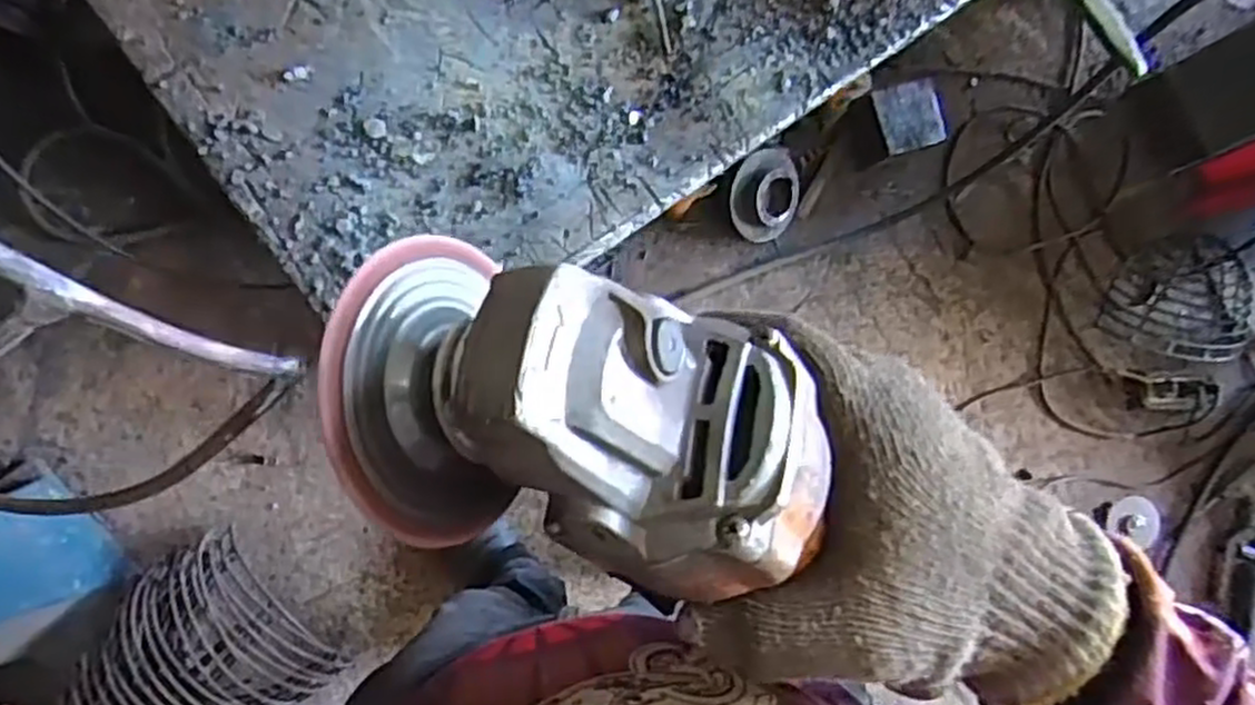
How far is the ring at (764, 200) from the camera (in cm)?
123.4
